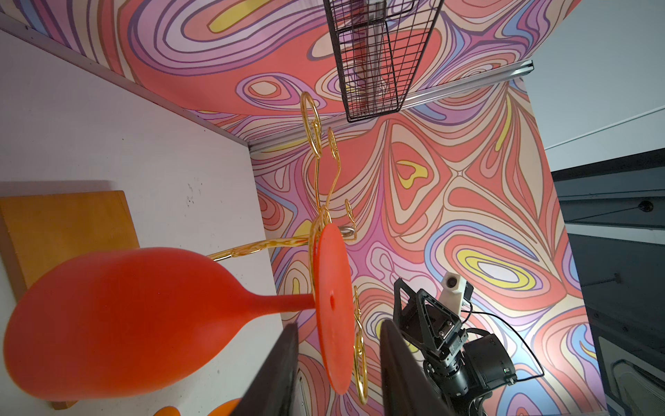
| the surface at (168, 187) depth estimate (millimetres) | 447 |
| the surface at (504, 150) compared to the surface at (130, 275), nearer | surface at (130, 275) |
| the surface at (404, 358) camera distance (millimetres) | 72 |
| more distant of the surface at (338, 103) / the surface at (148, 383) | surface at (338, 103) |
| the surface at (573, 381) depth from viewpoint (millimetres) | 707 |
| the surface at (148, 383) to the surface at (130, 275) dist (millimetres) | 52 |
